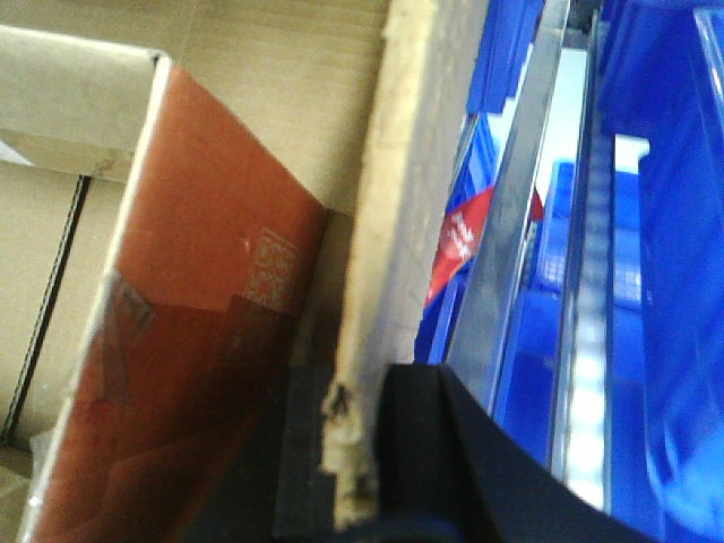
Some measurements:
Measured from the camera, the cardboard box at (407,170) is 8.9 cm away.
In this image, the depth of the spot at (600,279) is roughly 51.0 cm.
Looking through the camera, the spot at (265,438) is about 8.5 cm away.
